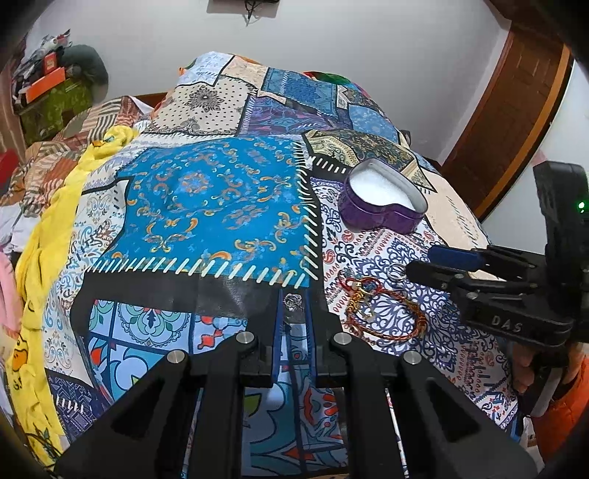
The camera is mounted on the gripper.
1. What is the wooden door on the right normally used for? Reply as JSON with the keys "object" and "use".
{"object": "door", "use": "closing off or giving access to a room"}
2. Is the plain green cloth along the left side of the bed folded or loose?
The plain cloth along the left side of the bed is yellow, not green, and it's lying loose.
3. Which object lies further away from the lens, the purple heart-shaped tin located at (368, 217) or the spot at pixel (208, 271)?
the purple heart-shaped tin located at (368, 217)
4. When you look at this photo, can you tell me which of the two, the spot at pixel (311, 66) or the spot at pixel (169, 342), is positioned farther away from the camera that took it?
the spot at pixel (311, 66)
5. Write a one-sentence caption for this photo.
A black gripper reaches over a bed with a colourful patchwork cover, where a few small items are lying.
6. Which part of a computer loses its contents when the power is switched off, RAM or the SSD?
RAM
